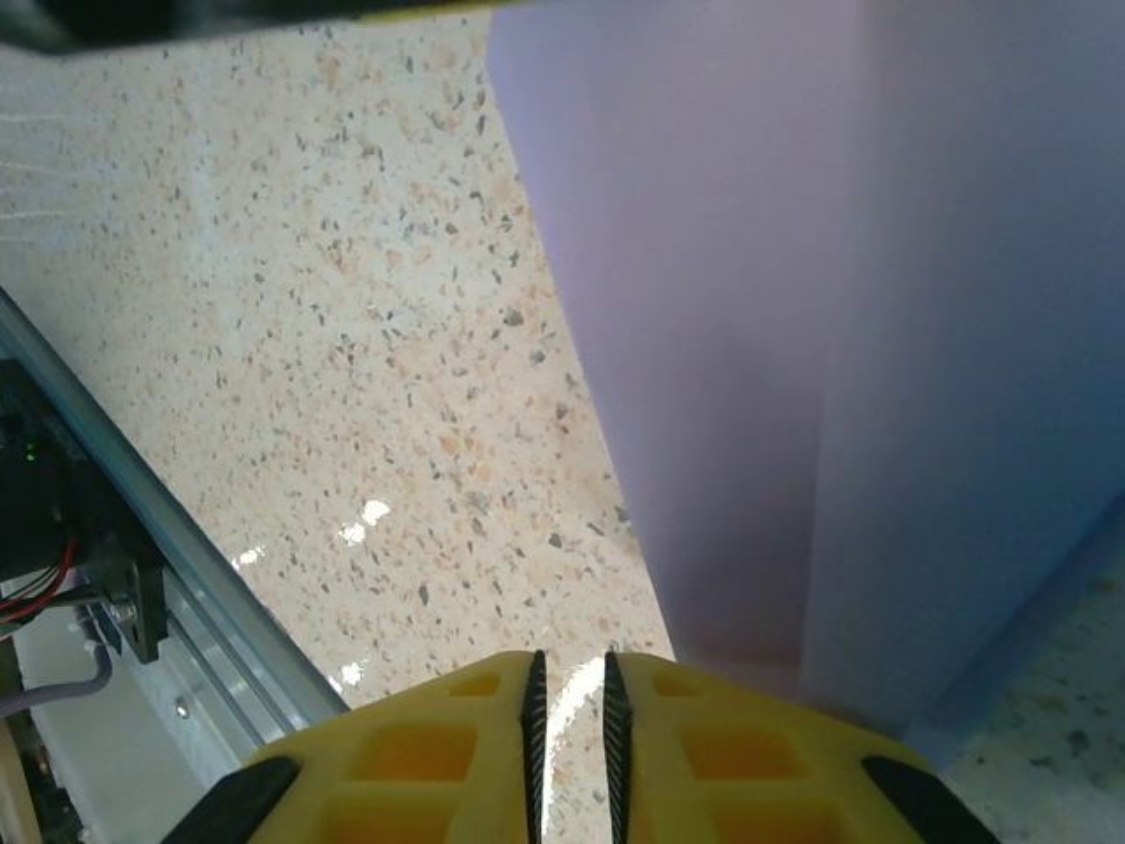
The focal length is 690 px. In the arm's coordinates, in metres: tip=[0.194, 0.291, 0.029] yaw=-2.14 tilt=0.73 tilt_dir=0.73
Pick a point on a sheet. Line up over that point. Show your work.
Sheet: pixel (791, 352)
Spot straight below the gripper: (661, 620)
Gap right in the picture ≈ 0.018 m
Gap up in the picture ≈ 0.045 m
Picture right, in the arm's axes = (cos(yaw), sin(yaw)) = (cos(-2.14), sin(-2.14)) = (-0.539, -0.842)
Picture up, in the arm's axes = (-sin(yaw), cos(yaw)) = (0.842, -0.539)
Move = gap right * picture right + gap up * picture up = 0.018 * (-0.539, -0.842) + 0.045 * (0.842, -0.539) = (0.028, -0.039) m
Target = tip + move = (0.194, 0.291) + (0.028, -0.039) = (0.222, 0.252) m
Length of the move = sqrt(0.028^2 + (-0.039)^2) = 0.048 m
Lined up to begin with (within 0.02 m)? 0.048 >= 0.02, so no
